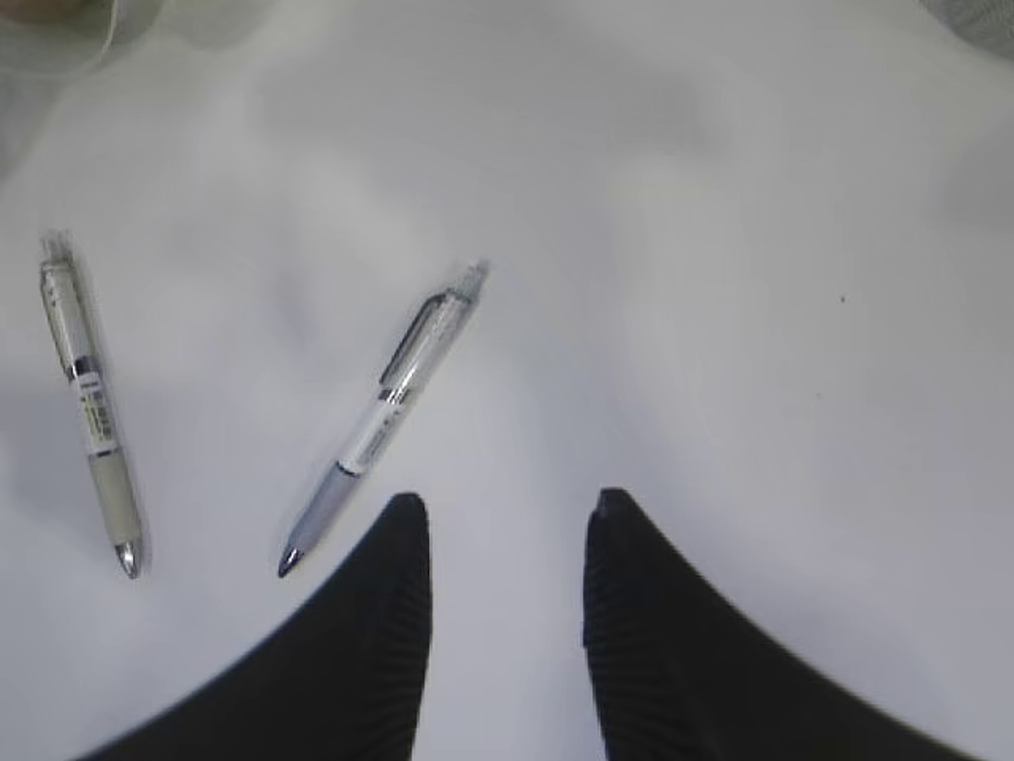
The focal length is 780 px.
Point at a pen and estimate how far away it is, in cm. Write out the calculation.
Pixel: (438, 324)
Edge pixels: (278, 573), (475, 264)
Span in pixels = √((475 − 278)² + (573 − 264)²) = 366 px
Real span ≈ 14.8 cm
Distance from the camera = focal length × real span ÷ span in pixels = 780 × 14.8 ÷ 366 = 31.5 cm
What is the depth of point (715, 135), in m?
0.285
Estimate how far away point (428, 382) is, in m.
0.308
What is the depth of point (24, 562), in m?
0.347
